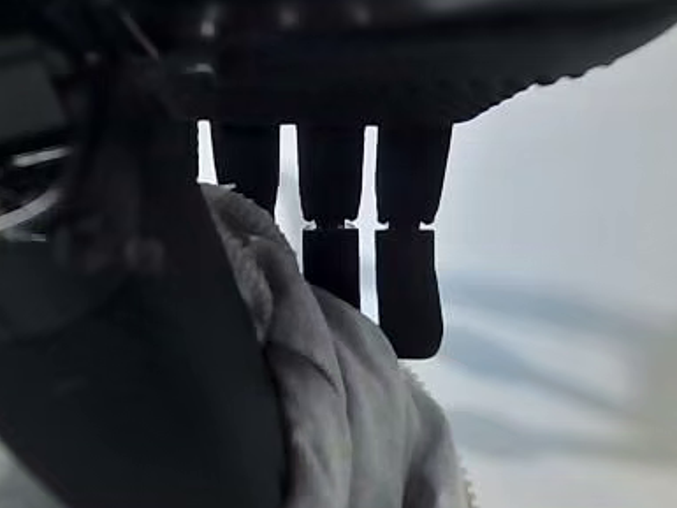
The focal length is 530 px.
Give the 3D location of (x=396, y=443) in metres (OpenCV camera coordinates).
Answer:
(0.010, 0.032, 0.089)

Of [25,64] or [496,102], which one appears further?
[496,102]

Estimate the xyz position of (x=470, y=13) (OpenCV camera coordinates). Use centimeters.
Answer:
(1.3, -2.4, 5.7)

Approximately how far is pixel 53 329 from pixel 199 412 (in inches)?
0.79

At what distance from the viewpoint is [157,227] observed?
0.194ft

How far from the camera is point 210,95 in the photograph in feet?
0.216

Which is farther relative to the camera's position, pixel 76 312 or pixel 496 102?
pixel 496 102

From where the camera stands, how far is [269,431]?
7.4 cm

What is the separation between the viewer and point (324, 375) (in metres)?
0.083

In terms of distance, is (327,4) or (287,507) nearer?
(327,4)

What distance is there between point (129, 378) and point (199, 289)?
0.045 ft

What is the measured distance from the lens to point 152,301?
5.9 centimetres

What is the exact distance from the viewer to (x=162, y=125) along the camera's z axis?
0.197ft

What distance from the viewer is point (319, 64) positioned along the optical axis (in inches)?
2.37

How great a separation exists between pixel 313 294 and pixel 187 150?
37mm

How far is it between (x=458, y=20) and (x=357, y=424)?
0.197 ft

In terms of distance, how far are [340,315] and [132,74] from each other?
0.055 m

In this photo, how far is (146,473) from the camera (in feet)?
0.214

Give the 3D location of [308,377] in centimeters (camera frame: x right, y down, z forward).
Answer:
(-0.5, 1.9, 8.1)

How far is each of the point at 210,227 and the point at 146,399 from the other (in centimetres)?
2.3

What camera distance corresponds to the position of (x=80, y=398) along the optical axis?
61mm
